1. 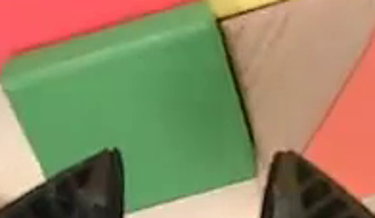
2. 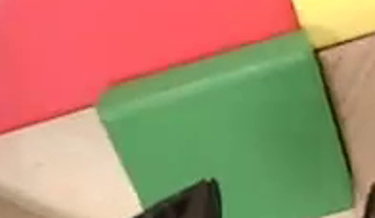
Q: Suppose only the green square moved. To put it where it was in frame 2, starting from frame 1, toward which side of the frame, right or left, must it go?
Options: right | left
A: right
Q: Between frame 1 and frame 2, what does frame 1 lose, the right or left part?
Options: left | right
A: left
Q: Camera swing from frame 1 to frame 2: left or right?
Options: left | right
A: left
